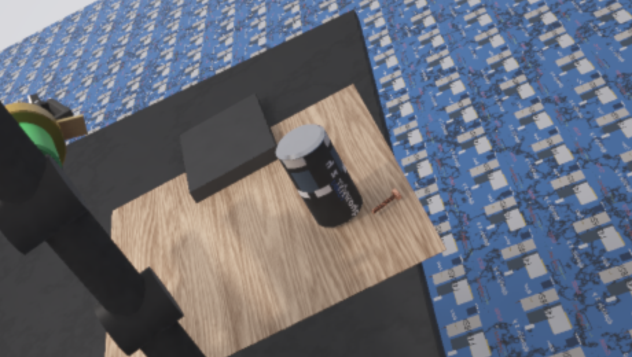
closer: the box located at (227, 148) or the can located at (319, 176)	the can
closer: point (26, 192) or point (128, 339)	point (26, 192)
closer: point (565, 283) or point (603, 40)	point (565, 283)
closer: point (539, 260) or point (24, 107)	point (24, 107)
